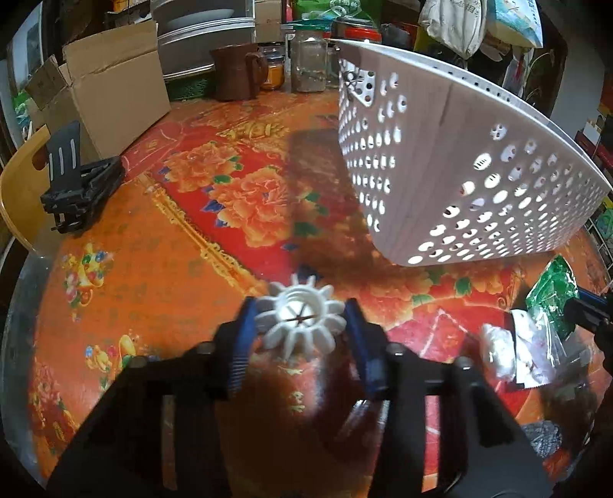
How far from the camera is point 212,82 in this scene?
15.18 inches

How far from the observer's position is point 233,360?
7.3cm

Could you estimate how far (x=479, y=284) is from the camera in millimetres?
145

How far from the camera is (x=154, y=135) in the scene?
11.64 inches

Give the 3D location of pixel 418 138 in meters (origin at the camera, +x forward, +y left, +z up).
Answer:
(0.076, -0.046, 0.040)

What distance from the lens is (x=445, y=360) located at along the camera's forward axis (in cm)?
11.3

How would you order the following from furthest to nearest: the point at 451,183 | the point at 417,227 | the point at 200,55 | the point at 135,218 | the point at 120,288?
the point at 200,55 > the point at 135,218 > the point at 120,288 > the point at 417,227 > the point at 451,183

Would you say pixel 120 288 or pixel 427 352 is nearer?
pixel 427 352

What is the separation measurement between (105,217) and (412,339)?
293 mm

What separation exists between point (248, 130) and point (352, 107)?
0.182m

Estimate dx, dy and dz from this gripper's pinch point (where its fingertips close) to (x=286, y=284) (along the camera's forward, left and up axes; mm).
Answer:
(17, 8, 8)

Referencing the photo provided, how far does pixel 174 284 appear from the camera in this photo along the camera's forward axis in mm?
144

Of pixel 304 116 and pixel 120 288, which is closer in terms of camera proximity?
pixel 120 288

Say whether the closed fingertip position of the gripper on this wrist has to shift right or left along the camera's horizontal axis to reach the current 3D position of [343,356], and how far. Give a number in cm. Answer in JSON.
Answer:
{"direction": "right", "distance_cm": 2.4}

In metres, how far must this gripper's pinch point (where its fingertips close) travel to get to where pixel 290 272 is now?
0.028

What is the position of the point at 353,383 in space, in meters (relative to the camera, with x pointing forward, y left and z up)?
(0.109, -0.029, -0.077)

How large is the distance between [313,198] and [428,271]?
0.110 metres

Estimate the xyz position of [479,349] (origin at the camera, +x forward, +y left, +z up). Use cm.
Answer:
(11.4, -12.3, -7.4)

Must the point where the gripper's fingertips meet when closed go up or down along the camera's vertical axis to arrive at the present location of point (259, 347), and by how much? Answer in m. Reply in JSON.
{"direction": "down", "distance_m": 0.024}

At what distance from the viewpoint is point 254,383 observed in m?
0.109

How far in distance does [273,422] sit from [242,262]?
10.3 centimetres

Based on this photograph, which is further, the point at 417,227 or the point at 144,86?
the point at 144,86

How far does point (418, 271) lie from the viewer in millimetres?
153

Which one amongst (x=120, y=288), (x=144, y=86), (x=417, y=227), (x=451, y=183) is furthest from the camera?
(x=144, y=86)

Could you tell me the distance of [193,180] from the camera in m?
0.214

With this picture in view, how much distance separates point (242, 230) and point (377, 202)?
0.100m

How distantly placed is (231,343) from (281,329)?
2.7cm
